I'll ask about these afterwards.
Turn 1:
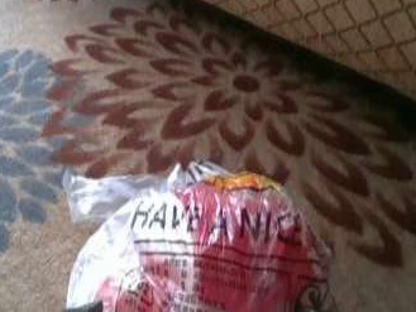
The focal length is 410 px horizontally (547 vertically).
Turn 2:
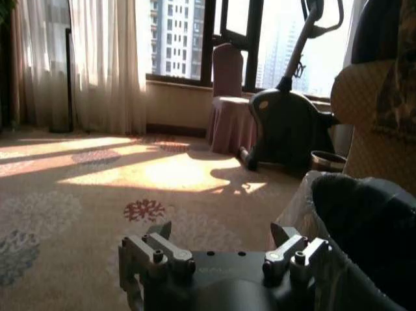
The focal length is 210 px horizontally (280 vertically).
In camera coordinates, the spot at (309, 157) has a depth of 202.9 cm.
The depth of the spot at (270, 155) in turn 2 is 201.1 cm.
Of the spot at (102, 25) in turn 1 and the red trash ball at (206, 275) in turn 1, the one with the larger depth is the spot at (102, 25) in turn 1.
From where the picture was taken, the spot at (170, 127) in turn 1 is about 51.3 cm away.
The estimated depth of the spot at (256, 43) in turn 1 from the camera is 69.0 cm.
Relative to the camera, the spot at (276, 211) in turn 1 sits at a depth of 22.7 cm.
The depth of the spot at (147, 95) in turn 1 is 55.7 cm.
